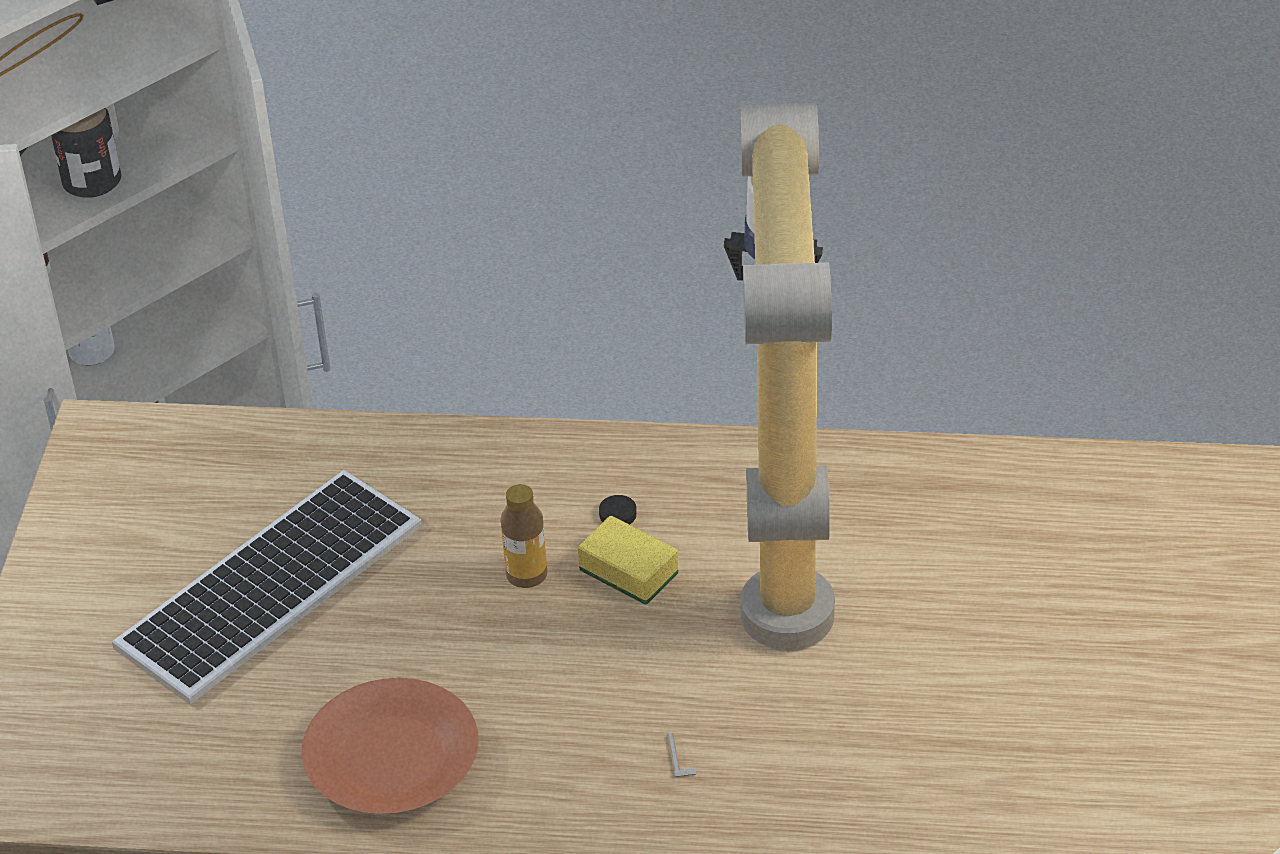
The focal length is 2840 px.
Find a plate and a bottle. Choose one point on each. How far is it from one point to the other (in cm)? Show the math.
Plate: at (390, 745), depth ≈ 304.1 cm
Bottle: at (523, 538), depth ≈ 315.5 cm
Gap across the image ≈ 25.8 cm
Depth gap = 315.5 − 304.1 = 11.4 cm
Straight-line distance = √(gap across the image² + depth gap²) = √(25.8² + 11.4²) = 28.2 cm
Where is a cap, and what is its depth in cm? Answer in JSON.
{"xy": [618, 508], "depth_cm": 328.2}
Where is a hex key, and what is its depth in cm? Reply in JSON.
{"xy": [675, 759], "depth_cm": 301.1}
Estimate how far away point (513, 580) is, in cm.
320.8
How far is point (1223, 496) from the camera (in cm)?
327.6
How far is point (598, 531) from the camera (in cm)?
321.6
